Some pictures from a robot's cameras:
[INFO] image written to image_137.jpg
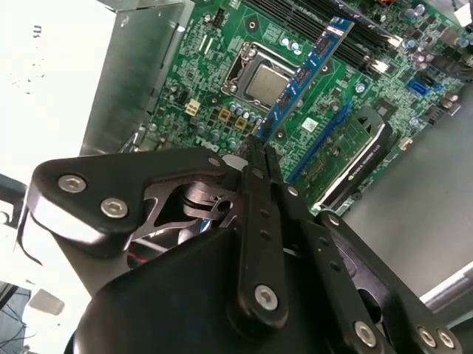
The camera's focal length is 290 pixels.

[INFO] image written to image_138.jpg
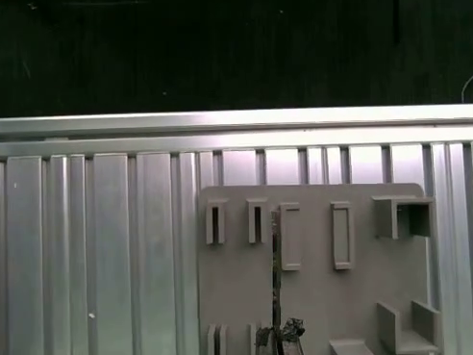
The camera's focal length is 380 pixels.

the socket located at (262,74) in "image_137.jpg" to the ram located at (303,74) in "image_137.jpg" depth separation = 9.0 cm.
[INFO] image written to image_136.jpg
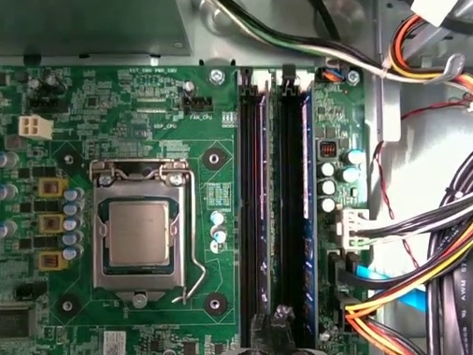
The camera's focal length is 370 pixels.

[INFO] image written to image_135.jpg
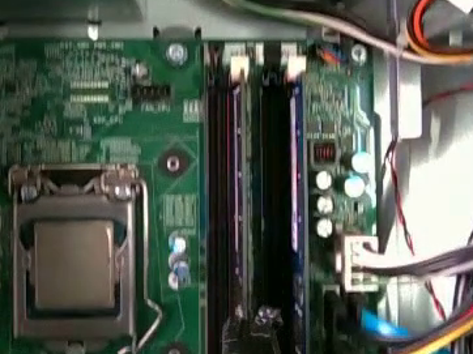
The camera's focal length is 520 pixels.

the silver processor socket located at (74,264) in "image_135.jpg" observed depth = 19.7 cm.
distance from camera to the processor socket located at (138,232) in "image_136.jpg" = 18.7 cm.
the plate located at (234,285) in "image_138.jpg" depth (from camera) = 34.1 cm.
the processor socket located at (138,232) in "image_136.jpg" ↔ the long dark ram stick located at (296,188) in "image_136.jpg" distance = 8.3 cm.
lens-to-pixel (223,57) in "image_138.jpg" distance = 118.4 cm.
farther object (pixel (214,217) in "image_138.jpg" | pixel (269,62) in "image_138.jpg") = Pixel (269,62) in "image_138.jpg".
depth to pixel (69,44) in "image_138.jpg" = 119.5 cm.
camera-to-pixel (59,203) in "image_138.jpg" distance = 35.3 cm.
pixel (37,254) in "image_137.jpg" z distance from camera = 7.8 cm.
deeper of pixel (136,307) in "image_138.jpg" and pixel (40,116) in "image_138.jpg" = Pixel (40,116) in "image_138.jpg".
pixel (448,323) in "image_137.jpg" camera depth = 19.2 cm.
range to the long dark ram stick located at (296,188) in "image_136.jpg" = 18.5 cm.
